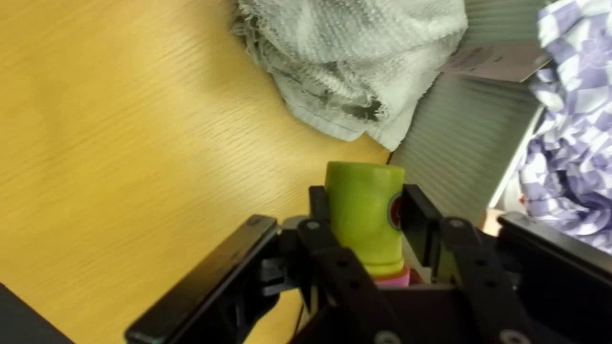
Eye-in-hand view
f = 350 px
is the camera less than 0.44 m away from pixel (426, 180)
Yes.
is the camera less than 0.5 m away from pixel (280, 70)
Yes.
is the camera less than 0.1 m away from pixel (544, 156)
No.
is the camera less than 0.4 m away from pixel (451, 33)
Yes.
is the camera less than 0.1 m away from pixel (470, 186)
No.
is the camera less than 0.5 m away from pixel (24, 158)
Yes.
